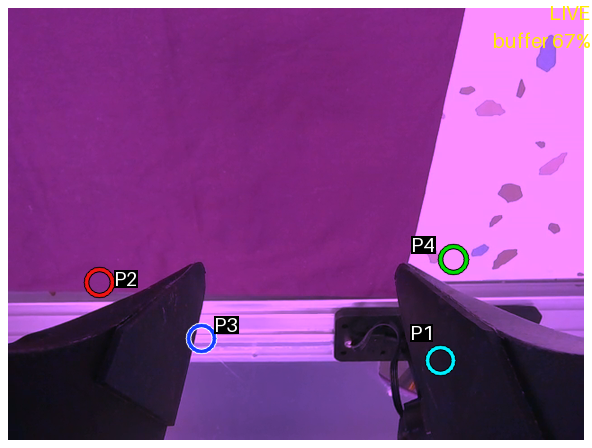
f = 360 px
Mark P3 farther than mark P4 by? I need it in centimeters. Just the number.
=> 5.4
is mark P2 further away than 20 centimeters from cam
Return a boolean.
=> True
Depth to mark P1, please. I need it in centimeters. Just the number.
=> 10.1
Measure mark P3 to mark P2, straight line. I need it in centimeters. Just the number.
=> 11.4
